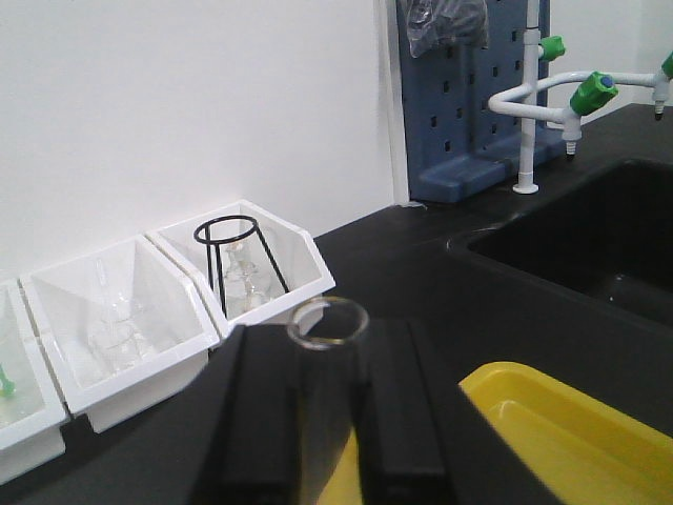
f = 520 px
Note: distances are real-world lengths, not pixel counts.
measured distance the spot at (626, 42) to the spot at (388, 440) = 154.9 centimeters.
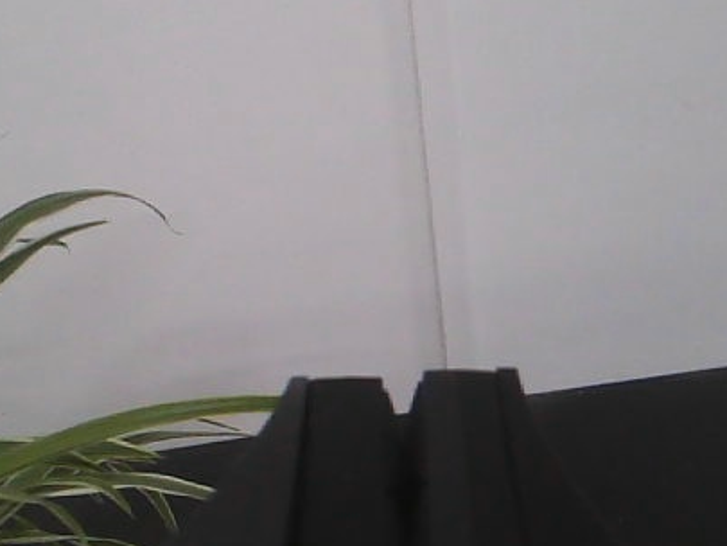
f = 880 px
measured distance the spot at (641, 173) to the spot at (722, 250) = 10.7 centimeters.
